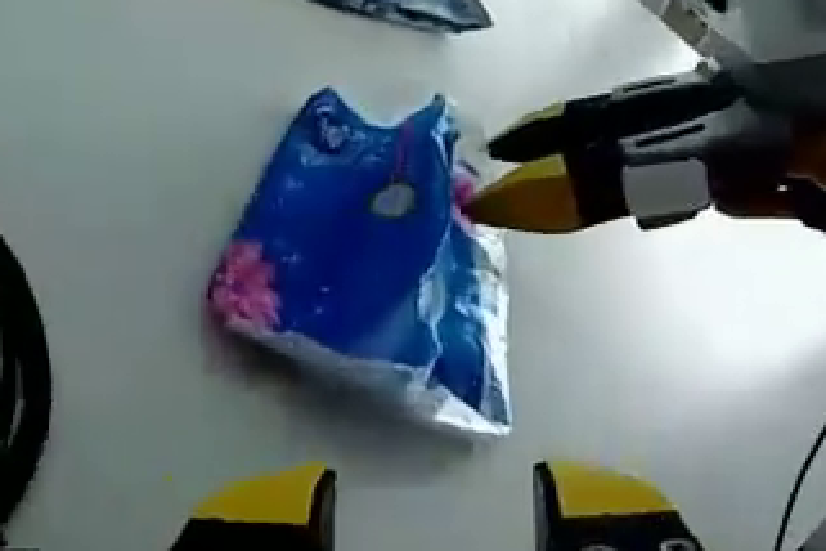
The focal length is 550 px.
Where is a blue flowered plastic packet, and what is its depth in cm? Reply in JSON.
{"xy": [353, 271], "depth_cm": 18.0}
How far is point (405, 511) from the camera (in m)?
0.15
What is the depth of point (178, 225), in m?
0.16
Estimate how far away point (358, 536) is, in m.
0.14
